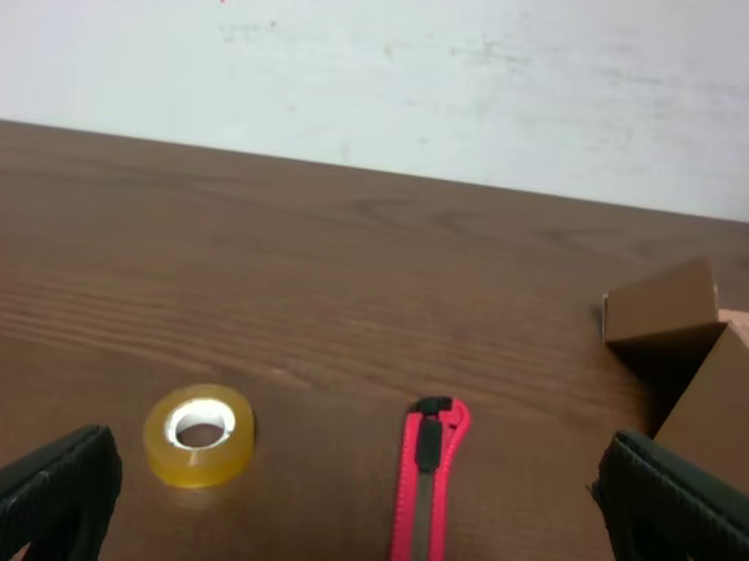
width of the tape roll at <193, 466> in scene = 5.5 centimeters
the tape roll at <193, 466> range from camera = 25.8 centimeters
